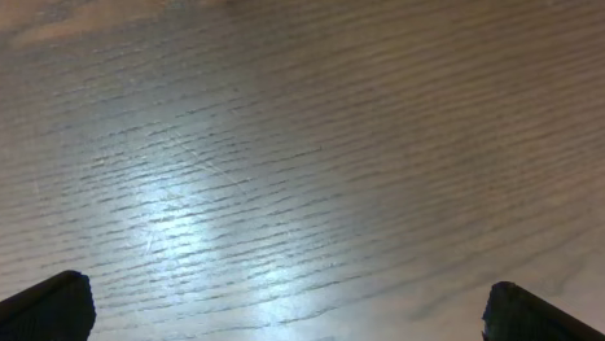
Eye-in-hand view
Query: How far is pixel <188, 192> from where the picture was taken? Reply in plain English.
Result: Maybe 19.4 centimetres.
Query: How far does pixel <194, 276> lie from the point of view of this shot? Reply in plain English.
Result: 21.4 centimetres from the camera.
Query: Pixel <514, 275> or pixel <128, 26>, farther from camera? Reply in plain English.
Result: That would be pixel <514, 275>.
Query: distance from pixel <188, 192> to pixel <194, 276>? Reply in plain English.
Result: Roughly 4.8 centimetres.
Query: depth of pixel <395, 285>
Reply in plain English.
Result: Around 22.5 centimetres.
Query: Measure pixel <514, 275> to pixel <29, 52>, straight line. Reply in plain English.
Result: Somewhere around 25.4 centimetres.
